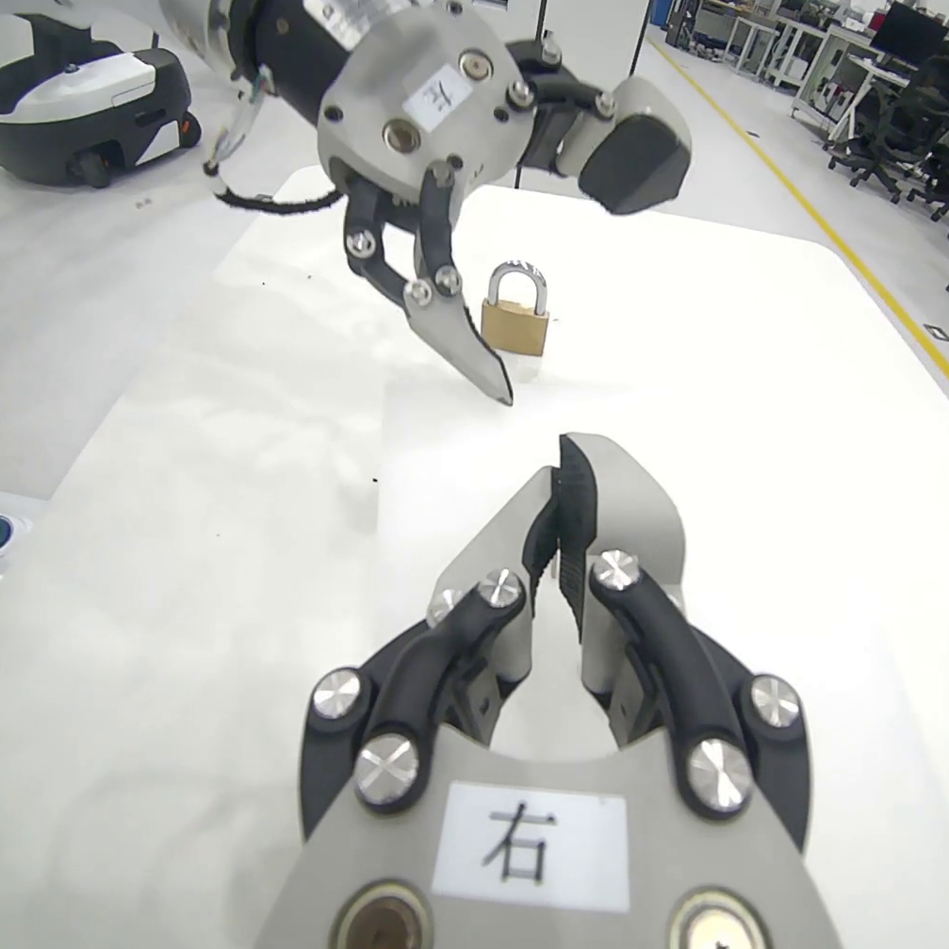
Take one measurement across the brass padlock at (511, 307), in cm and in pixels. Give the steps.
Real span: about 4.4 cm
Edge pixels: (482, 303), (548, 312)
Apparent span = sqrt((548 - 482)^2 + (312 - 303)^2) = 67 px
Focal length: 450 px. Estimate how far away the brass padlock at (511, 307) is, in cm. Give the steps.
Depth = focal length * real span / apparent span = 450 * 4.4 / 67 = 29.6 cm
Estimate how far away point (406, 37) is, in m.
0.145
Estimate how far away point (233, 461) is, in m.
0.232
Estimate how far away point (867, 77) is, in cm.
320.3
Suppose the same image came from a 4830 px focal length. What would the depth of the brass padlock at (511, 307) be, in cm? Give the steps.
Depth = focal length * real span / apparent span = 4830 * 4.4 / 67 = 317.2 cm
